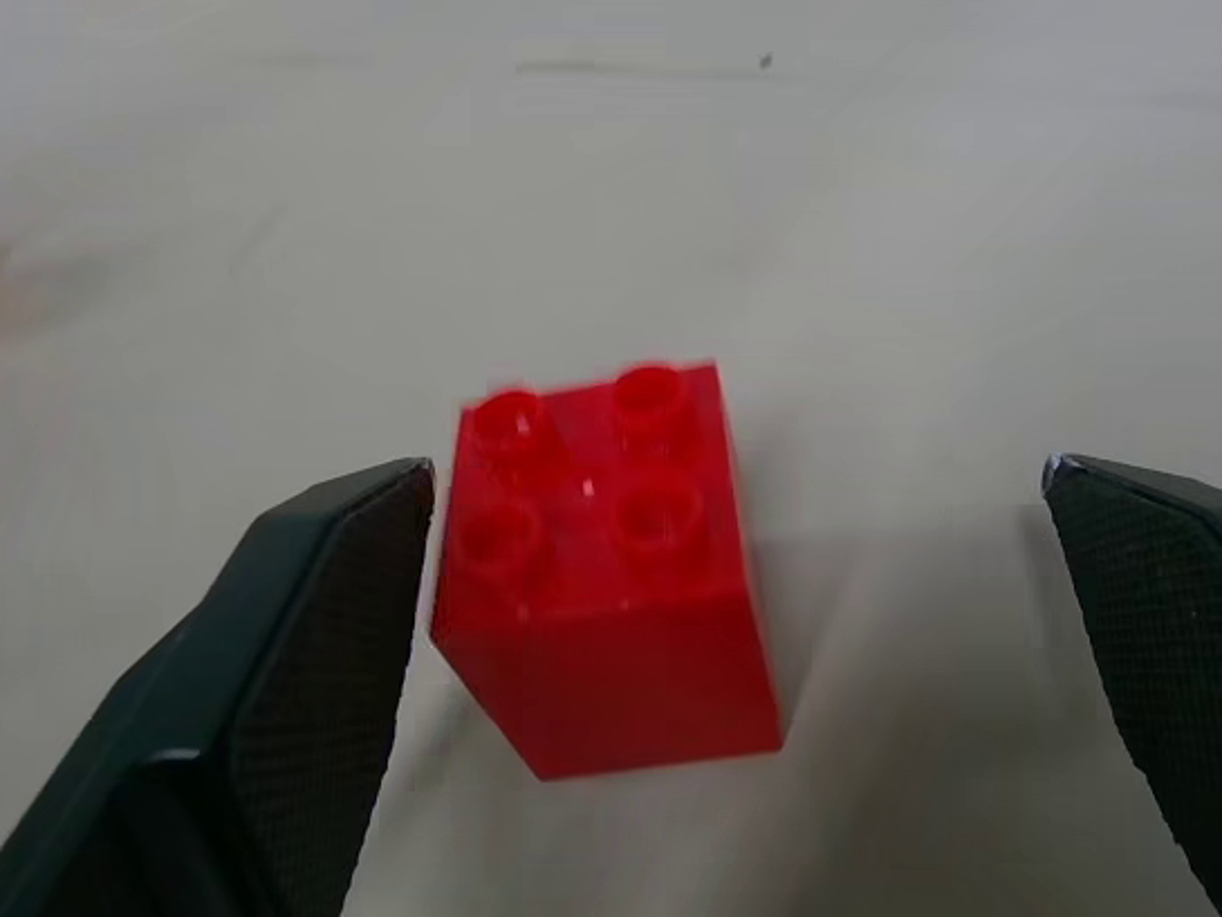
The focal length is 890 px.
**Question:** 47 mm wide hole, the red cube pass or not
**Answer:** Yes.

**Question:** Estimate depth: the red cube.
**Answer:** It's roughly 85 mm from the lens.

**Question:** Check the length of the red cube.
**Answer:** About 44 mm.

